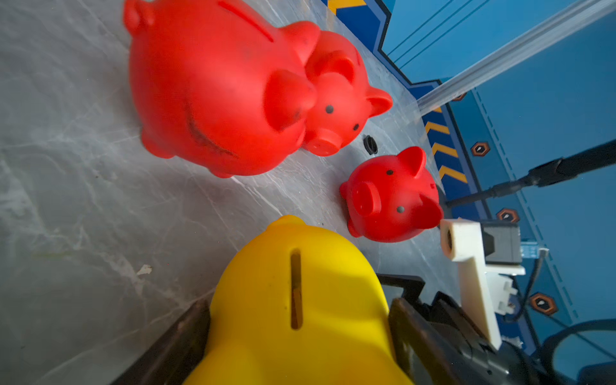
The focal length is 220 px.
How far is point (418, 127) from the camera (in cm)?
66.9
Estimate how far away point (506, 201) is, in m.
0.590
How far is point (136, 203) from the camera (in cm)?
14.5
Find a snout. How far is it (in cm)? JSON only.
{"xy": [323, 142], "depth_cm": 20.7}
